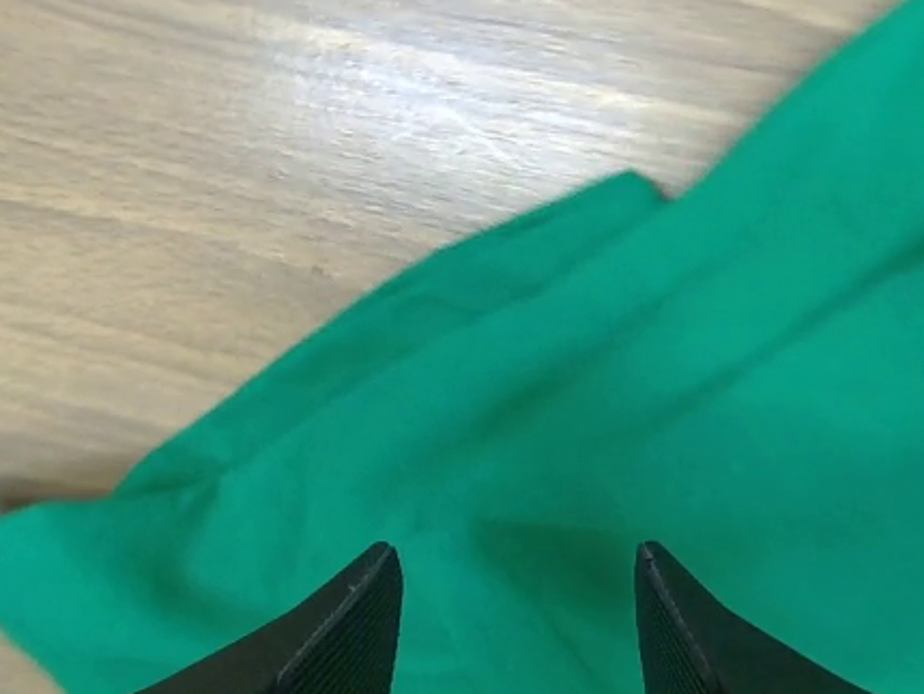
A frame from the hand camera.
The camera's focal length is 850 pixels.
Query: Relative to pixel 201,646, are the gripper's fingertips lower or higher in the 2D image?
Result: Higher
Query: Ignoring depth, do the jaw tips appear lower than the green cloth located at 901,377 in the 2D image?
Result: Yes
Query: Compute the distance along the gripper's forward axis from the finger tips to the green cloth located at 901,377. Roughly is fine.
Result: About 4 cm
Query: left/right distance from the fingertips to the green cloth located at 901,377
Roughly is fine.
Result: 8 cm right
